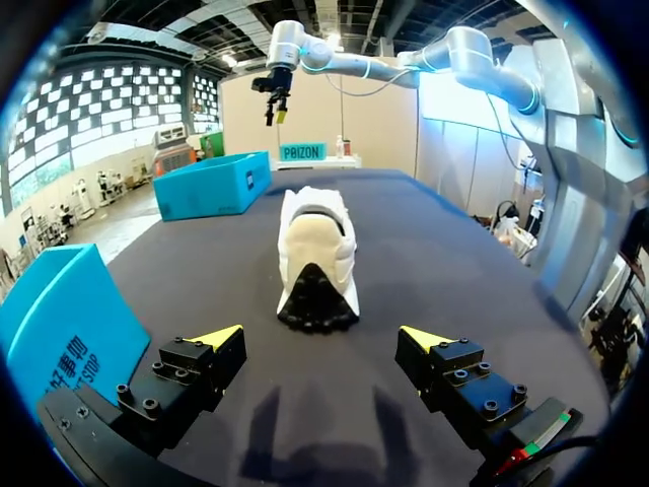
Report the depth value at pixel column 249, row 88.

203.9 cm.

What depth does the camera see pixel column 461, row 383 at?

Somewhere near 5.2 cm.

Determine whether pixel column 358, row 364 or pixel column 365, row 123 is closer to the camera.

Pixel column 358, row 364, by the look of it.

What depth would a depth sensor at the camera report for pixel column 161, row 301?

About 25.2 cm from the camera.

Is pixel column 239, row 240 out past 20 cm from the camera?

yes

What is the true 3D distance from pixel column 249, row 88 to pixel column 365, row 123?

Estimated: 153.3 cm.

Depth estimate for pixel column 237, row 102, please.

Its depth is about 215.0 cm.

